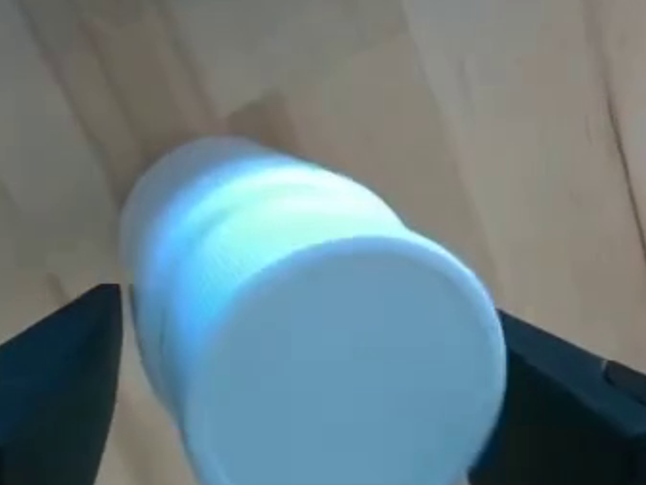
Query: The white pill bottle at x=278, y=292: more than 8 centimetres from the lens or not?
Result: No.
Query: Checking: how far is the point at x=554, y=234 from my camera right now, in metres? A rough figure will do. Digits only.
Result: 0.15
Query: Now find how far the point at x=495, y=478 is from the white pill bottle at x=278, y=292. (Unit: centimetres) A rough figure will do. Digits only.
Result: 4
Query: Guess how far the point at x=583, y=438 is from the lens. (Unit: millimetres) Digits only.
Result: 72
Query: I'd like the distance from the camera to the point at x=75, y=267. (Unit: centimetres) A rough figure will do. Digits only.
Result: 12
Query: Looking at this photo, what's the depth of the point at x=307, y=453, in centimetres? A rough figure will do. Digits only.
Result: 7
